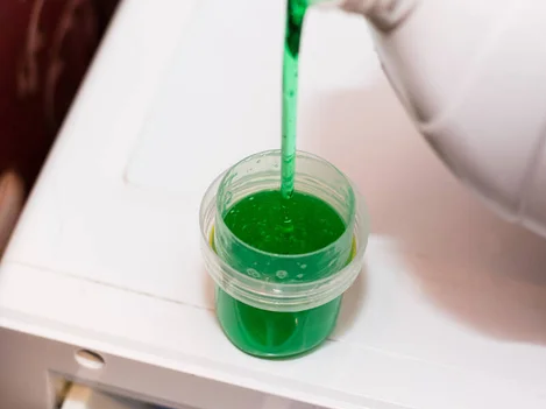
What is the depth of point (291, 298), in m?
0.425
